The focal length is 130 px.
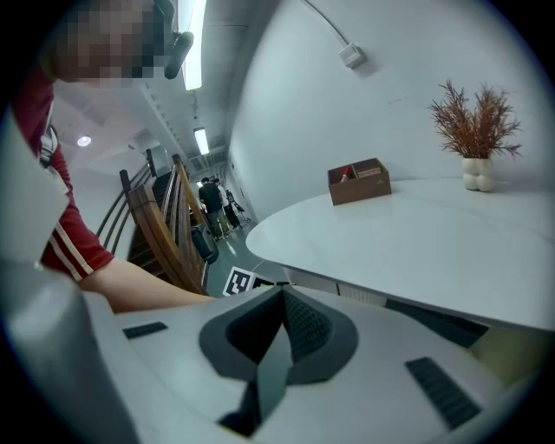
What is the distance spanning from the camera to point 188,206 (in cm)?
244.8

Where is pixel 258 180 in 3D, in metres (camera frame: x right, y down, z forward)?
(-0.369, -0.664, 2.082)

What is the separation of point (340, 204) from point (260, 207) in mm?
2350

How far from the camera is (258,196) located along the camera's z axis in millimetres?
2459

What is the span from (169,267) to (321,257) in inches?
49.06

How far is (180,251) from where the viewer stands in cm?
121.6

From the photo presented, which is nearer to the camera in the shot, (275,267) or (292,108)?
(292,108)

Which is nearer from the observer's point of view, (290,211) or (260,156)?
(290,211)

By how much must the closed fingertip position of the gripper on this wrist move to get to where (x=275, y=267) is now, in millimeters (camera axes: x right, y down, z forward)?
(-69, 535, 1495)

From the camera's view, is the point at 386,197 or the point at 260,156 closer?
the point at 386,197

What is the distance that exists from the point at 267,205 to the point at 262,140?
1.075 meters

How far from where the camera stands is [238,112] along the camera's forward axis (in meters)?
1.594

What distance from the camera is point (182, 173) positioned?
2.382 metres

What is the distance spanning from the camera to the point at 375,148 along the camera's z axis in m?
0.477

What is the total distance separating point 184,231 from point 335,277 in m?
2.036

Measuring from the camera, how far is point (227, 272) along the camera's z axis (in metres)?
1.815

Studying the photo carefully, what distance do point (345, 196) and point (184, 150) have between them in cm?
399.4

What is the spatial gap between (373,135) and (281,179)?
1043mm

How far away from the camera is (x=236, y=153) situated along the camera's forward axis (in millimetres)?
2608

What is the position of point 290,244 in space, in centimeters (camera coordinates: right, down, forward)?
(2.2, 5.2, 29.4)

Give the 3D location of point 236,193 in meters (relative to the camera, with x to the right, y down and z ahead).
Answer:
(-1.558, -0.947, 4.345)

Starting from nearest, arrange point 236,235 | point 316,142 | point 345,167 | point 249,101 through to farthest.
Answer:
point 345,167 < point 316,142 < point 249,101 < point 236,235

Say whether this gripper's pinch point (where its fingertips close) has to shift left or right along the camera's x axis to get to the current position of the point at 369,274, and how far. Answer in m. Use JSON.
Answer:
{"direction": "right", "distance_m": 0.118}

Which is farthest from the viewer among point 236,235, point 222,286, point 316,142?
point 236,235

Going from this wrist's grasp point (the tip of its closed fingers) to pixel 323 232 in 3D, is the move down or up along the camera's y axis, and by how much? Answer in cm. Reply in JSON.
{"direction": "up", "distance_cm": 2.7}

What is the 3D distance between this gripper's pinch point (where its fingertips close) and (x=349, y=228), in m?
0.218

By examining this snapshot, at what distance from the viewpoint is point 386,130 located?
1.287 feet
